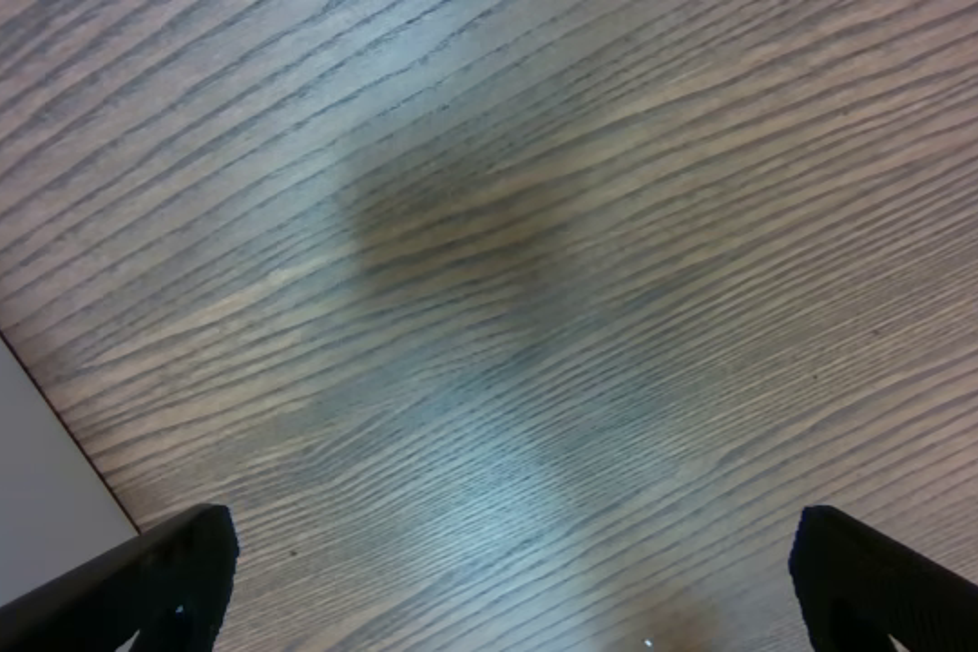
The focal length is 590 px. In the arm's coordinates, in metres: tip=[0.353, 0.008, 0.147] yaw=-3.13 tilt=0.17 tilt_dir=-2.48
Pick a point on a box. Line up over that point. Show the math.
Box: pixel (4, 460)
Going straight down, the gripper lands at: (454, 290)
Error right in the image ≈ -0.162 m
Error up in the image ≈ -0.048 m
Image right, in the arm's axes = (cos(yaw), sin(yaw)) = (cos(-3.13), sin(-3.13)) = (-1.000, -0.012)
Image up, in the arm's axes = (-sin(yaw), cos(yaw)) = (0.012, -1.000)
Move = error right * image right + error up * image up = -0.162 * (-1.000, -0.012) + (-0.048) * (0.012, -1.000) = (0.161, 0.050) m
New position = tip + move = (0.353, 0.008) + (0.161, 0.050) = (0.514, 0.058) m
Distance to move = sqrt(0.161^2 + 0.050^2) = 0.169 m
Already lined up (within 0.02 m)? 0.169 >= 0.02, so no
